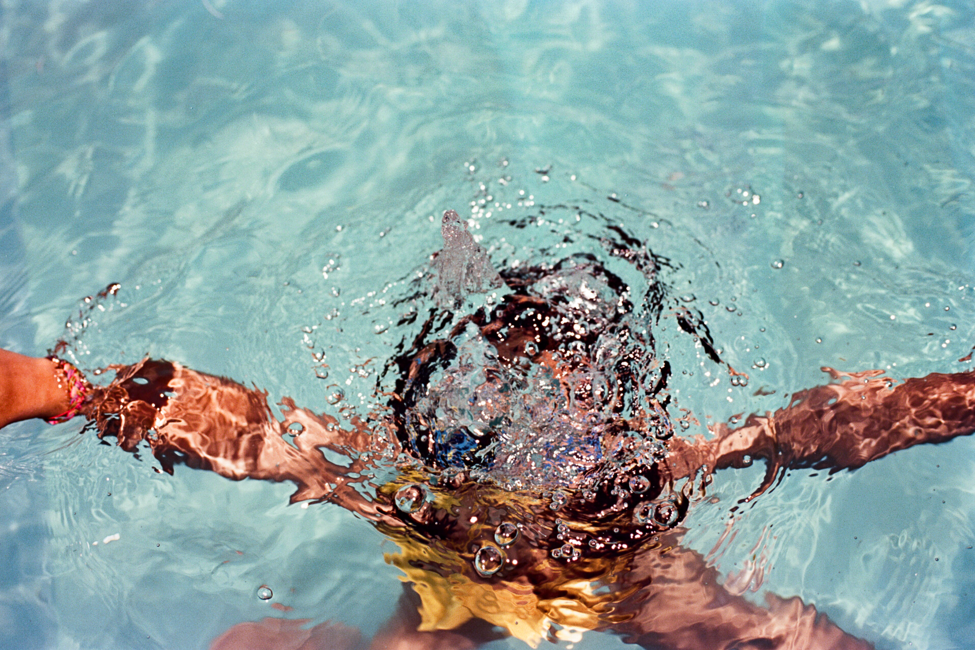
Taking depth into account, the woven friendship bracelet at (71, 386) and the surface at (182, 519) are 15.8 centimetres apart.
The camera is separated from the surface at (182, 519) by 86.6 centimetres.
The scene depth at the woven friendship bracelet at (71, 386) is 84.4 centimetres.
The distance from the surface at (827, 344) to the surface at (736, 255) is 13.3 centimetres.
The distance between the lens and the surface at (803, 8) is 114.0 centimetres.
The distance between the lens and the surface at (736, 255) is 100.2 centimetres.
The camera is separated from the surface at (827, 344) by 95.6 centimetres.
